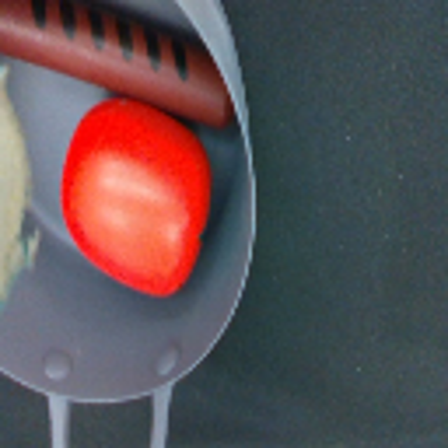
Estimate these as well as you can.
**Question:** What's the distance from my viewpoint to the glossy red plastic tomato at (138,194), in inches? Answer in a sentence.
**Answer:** Relative to the camera, the glossy red plastic tomato at (138,194) sits at a depth of 6.3in.

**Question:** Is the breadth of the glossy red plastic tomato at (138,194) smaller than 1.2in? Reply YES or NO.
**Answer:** NO

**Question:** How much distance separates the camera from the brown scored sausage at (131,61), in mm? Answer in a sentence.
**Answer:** The brown scored sausage at (131,61) is at a depth of 169mm.

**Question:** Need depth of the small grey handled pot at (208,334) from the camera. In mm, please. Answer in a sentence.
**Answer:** From the lens, the small grey handled pot at (208,334) is about 168mm away.

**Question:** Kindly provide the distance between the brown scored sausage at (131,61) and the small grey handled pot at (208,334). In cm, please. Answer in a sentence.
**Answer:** As the crow flies, the brown scored sausage at (131,61) to the small grey handled pot at (208,334) is 8.6cm.

